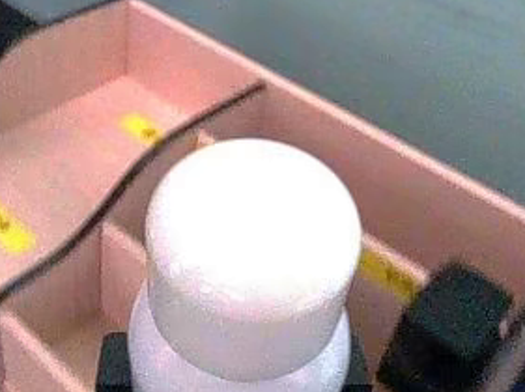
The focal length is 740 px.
How far should the jaws open to grab the rounded cap?
31 mm
